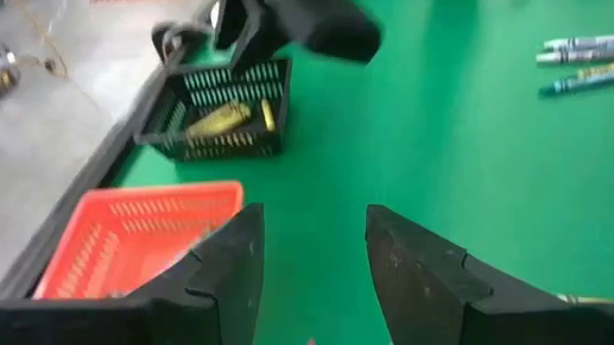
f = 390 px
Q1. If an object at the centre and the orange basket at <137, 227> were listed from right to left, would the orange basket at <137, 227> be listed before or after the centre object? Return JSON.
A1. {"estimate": "after"}

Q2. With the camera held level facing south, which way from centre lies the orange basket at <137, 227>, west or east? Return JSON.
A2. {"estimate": "east"}

